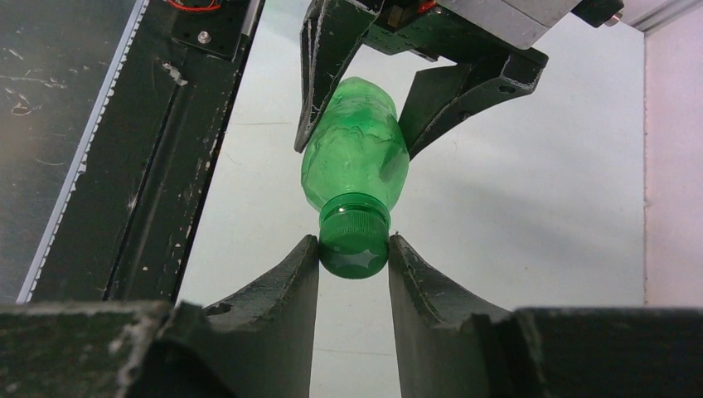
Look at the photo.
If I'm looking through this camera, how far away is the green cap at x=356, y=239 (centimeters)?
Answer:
14.2 cm
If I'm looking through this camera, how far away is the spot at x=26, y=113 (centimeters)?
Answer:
36.0 cm
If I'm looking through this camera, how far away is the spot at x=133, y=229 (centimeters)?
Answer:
37.4 cm
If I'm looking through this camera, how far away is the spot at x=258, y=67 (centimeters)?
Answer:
44.8 cm
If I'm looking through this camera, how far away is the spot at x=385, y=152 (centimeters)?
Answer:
18.0 cm
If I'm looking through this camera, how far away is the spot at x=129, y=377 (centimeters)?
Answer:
3.2 cm
